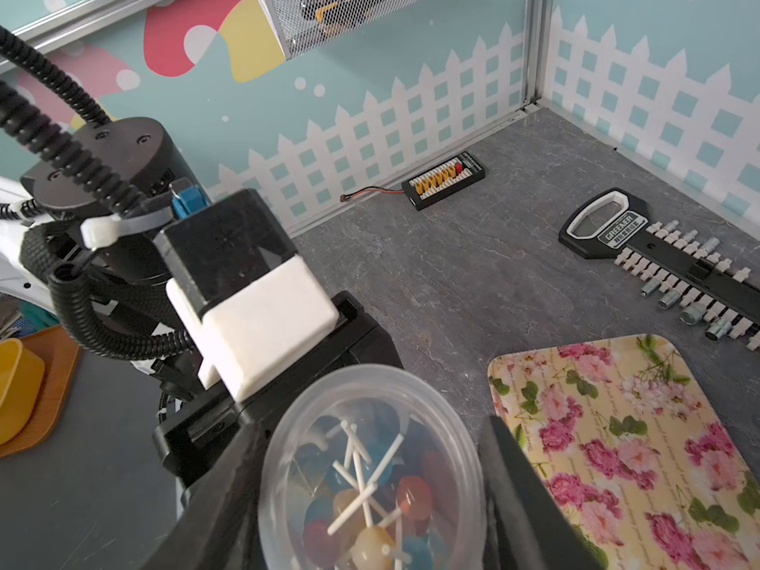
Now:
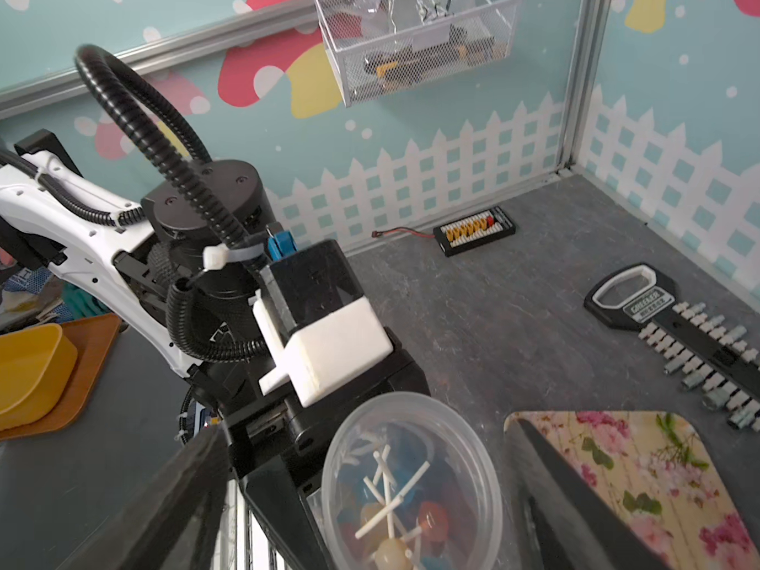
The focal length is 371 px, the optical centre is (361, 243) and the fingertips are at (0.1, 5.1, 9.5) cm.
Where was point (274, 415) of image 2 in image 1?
[221, 410]
